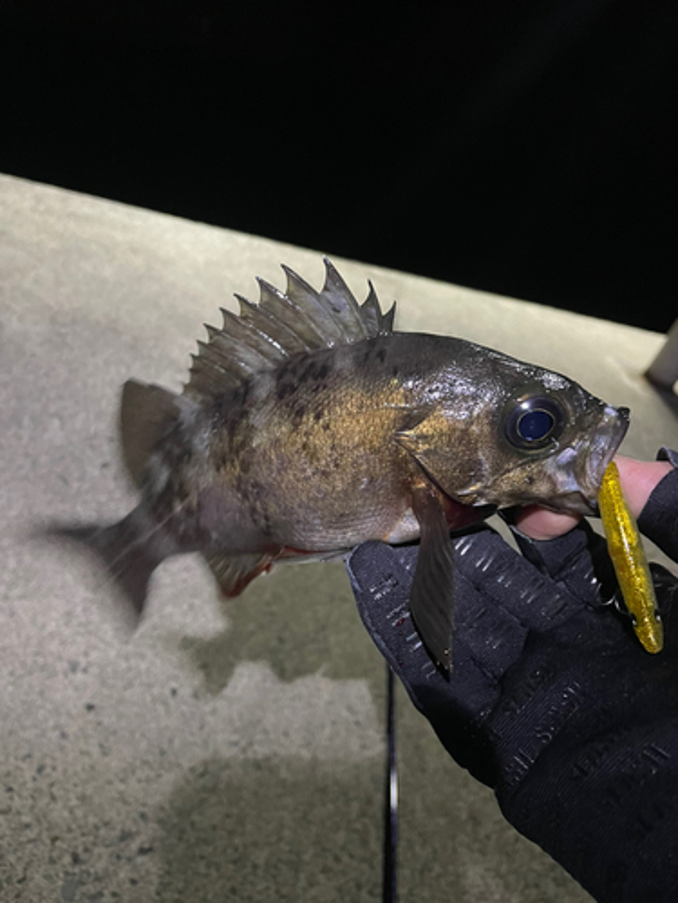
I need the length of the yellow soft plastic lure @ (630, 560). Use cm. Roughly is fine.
approximately 5 cm

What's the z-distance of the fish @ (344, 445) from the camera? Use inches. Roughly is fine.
approximately 7 in

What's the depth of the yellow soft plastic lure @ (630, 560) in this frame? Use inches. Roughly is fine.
approximately 7 in

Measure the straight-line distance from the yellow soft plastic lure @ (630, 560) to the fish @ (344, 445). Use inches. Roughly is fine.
approximately 3 in

